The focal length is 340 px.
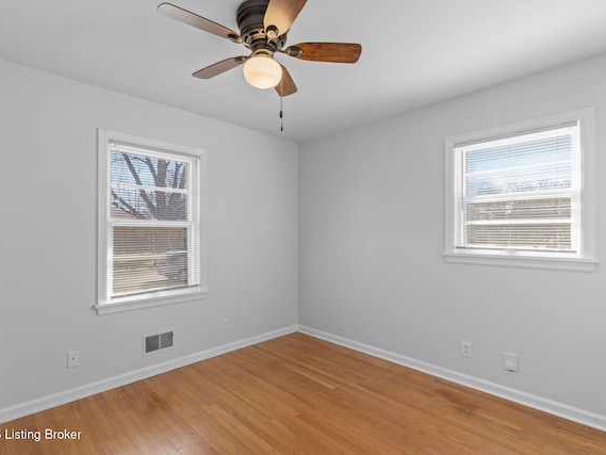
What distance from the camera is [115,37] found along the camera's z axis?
2147mm

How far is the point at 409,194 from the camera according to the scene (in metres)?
3.43

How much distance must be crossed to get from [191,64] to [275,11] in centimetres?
124

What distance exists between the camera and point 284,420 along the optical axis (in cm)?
243

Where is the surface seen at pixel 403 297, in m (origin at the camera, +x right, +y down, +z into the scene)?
(1.03, 0.72, 3.47)

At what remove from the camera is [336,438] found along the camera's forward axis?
2.22 meters

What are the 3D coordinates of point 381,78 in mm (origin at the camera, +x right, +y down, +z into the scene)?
(636, -1202, 2714)

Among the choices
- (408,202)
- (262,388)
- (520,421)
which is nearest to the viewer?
(520,421)

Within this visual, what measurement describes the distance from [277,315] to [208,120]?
2.50 metres

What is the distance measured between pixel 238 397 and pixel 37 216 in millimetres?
2103

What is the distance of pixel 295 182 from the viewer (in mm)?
4601

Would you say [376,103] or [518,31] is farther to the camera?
[376,103]

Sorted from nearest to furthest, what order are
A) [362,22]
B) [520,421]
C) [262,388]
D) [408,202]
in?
[362,22] → [520,421] → [262,388] → [408,202]

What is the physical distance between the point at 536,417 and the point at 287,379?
1.95 meters

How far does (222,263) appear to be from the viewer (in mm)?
3753

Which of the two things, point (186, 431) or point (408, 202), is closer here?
point (186, 431)

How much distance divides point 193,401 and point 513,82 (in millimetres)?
3638

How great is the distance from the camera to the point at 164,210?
334cm

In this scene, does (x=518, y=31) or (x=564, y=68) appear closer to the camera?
(x=518, y=31)

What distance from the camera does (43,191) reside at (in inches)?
102

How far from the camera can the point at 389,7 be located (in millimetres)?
1876

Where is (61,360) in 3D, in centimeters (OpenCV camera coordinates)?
(-190, 105, 265)

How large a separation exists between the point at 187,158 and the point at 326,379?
2585 millimetres
